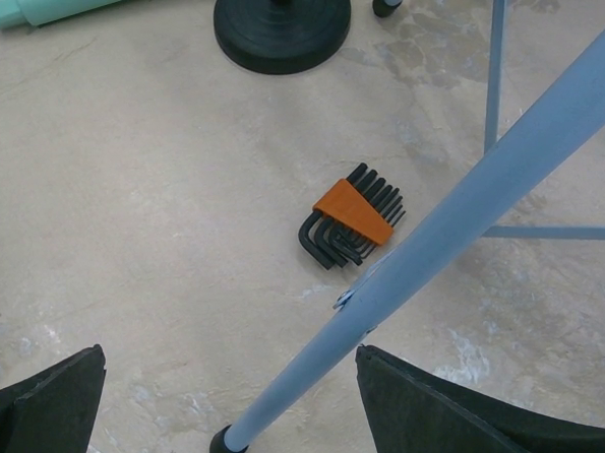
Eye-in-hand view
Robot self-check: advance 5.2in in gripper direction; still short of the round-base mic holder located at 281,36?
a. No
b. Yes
b
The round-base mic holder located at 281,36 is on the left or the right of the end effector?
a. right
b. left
a
